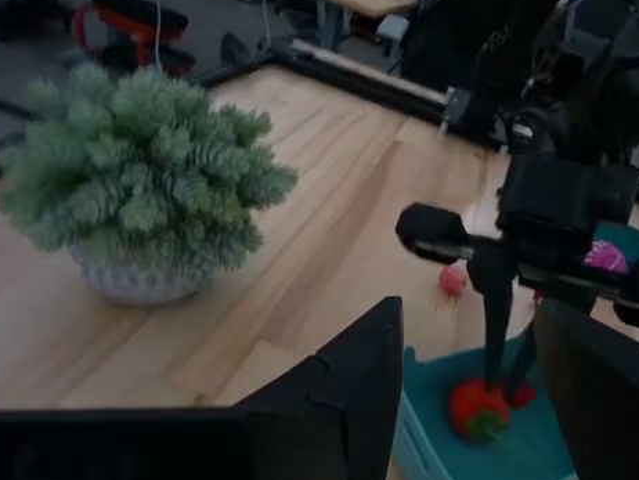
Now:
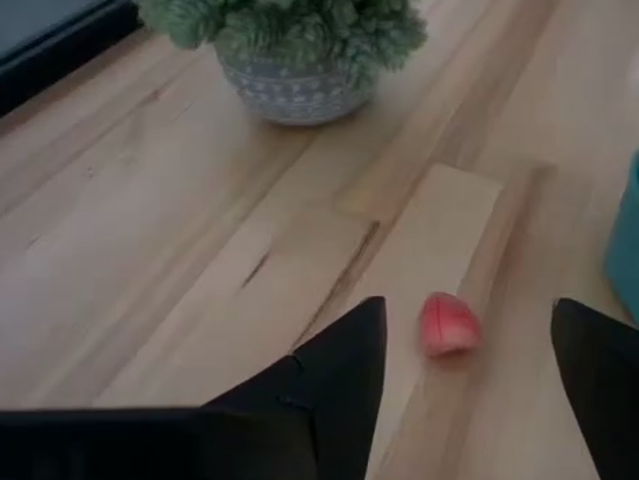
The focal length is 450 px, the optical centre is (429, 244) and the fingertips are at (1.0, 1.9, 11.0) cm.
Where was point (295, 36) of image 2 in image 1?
[151, 249]
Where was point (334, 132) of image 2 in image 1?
[170, 311]
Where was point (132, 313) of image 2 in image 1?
out of view
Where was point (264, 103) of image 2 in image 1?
[108, 284]
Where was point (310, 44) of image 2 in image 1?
[163, 256]
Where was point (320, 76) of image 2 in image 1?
[166, 270]
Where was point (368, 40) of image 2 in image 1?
[213, 251]
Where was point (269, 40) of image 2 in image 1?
[127, 247]
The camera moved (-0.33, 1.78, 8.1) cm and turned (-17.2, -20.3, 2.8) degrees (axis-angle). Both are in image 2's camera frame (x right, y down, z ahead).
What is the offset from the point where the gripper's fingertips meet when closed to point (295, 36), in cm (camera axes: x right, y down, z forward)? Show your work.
In image 1: (151, 249)
Lens distortion: small
With the camera's turn undone = (151, 249) rotated by (17.2, 20.3, -2.8) degrees = (331, 127)
Shift in y = 127 - 36 = 91 px
Pixels from centre = 127 - 244 = -117 px
Depth = (focal length * move down - pixels from centre * move ahead) / shift = (450 * 1.78 - (-117) * 8.1) / 91 = (801 - (-947.7)) / 91 = 1748.7 / 91 = 19.2 cm
Right of the camera ≈ -5.8 cm
Down from the camera ≈ -9.0 cm
From the fingertips = (right, down, depth) - fingertips = (-5.8, -9.0, 19.2) - (1.0, 1.9, 11.0) = (-6.8, -10.9, 8.2) cm
Would the fingertips close on that exact spot? no
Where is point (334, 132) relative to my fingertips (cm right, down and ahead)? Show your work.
In image 1: (170, 311)
Lens distortion: small
With the camera's turn undone = (170, 311) rotated by (17.2, 20.3, -2.8) degrees = (354, 181)
Shift in y = 181 - 132 = 49 px
Pixels from centre = 181 - 244 = -63 px
Depth = (focal length * move down - pixels from centre * move ahead) / shift = (450 * 1.78 - (-63) * 8.1) / 49 = (801 - (-510.3)) / 49 = 1311.3 / 49 = 26.8 cm
Right of the camera = (x - centre x) * depth / focal length = (334 - 429) * 26.8 / 450 = -5.7 cm
Down from the camera = (y - centre y) * depth / focal length = (132 - 244) * 26.8 / 450 = -6.7 cm
From the fingertips = (right, down, depth) - fingertips = (-5.7, -6.7, 26.8) - (1.0, 1.9, 11.0) = (-6.7, -8.6, 15.8) cm
Would the fingertips close on that exact spot? no
